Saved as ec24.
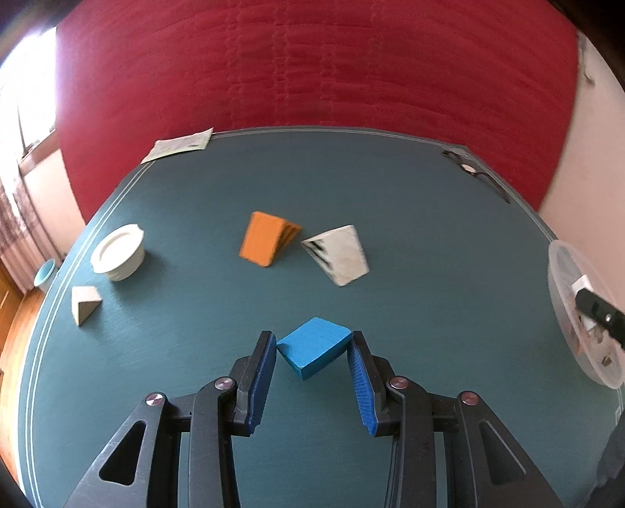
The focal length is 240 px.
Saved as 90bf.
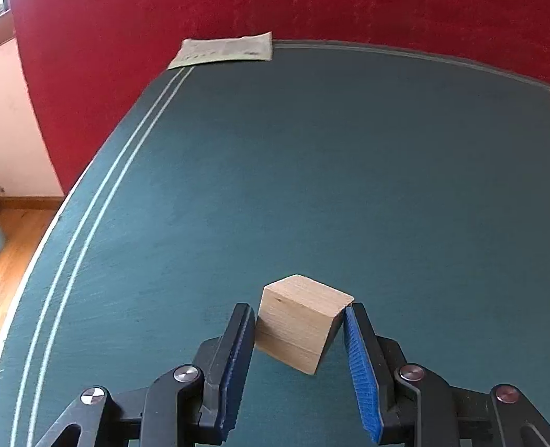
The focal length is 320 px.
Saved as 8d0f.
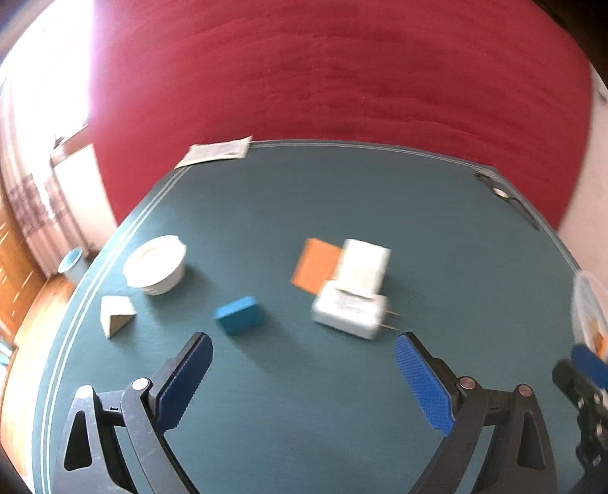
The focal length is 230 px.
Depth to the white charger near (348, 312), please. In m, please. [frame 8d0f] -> Somewhere near 0.149 m.
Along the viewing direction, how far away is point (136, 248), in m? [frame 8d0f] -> 0.230 m, roughly.
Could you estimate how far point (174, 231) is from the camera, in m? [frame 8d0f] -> About 0.246 m.
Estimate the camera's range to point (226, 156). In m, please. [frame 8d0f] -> That's 0.393 m.
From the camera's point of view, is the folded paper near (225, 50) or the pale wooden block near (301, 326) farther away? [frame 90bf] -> It's the folded paper.
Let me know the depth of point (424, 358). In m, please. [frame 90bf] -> That's 0.139 m.
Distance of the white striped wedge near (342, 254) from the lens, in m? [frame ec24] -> 0.182 m.
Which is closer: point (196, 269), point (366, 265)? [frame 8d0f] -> Closer: point (366, 265)
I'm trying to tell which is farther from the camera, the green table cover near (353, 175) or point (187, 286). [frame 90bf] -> The green table cover near (353, 175) lies farther out.
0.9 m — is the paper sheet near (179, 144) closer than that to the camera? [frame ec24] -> Yes.
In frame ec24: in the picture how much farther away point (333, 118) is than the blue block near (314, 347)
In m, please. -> Looks like 0.341 m.
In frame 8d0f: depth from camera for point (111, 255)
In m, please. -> Roughly 0.222 m from the viewpoint.
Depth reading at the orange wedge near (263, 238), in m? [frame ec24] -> Its depth is about 0.191 m.
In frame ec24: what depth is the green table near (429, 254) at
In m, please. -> About 0.211 m from the camera.
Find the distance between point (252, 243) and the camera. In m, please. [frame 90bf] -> Around 0.194 m.
